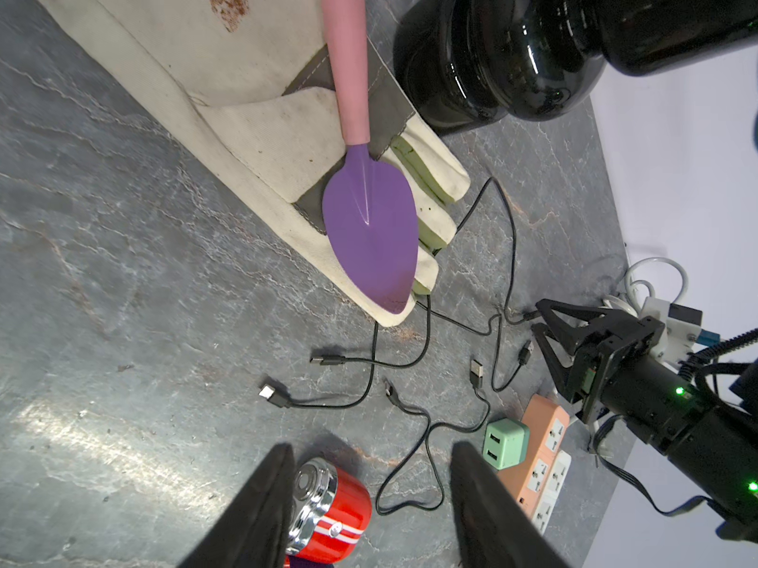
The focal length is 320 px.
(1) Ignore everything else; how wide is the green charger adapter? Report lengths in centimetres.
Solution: Side to side, the width of the green charger adapter is about 4.8 centimeters.
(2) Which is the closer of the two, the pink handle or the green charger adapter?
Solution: Between the pink handle and the green charger adapter, the one closer to the camera is the pink handle.
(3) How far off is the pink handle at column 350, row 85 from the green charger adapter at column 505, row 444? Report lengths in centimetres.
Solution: The distance from the green charger adapter at column 505, row 444 to the pink handle at column 350, row 85 is 35.2 centimeters.
